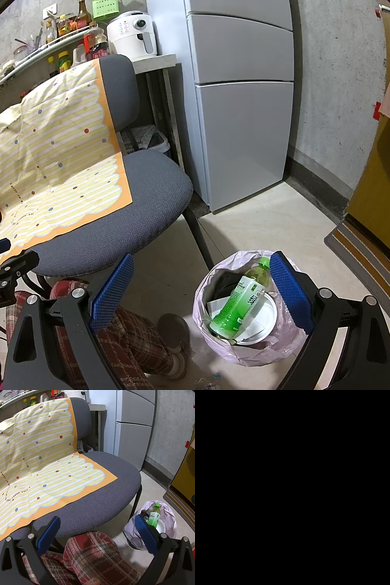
Out of the white fridge at 241,105 and the pale purple bag at 247,351, the one further from the camera is the white fridge.
The vector from the white fridge at 241,105 to the white paper plate at 264,324 has a length of 71.8 cm.
Looking at the green plastic bottle at 239,303 and the surface at 214,202, what sits nearer the lens is the green plastic bottle at 239,303.
The green plastic bottle at 239,303 lies at a distance from the pale purple bag at 247,351 of about 11.2 cm.
Relative to the camera, the white paper plate at 264,324 sits at a depth of 34.4 cm.
Measured in 3D, the distance from the surface at 321,98 to the surface at 58,213 is 109.8 cm.
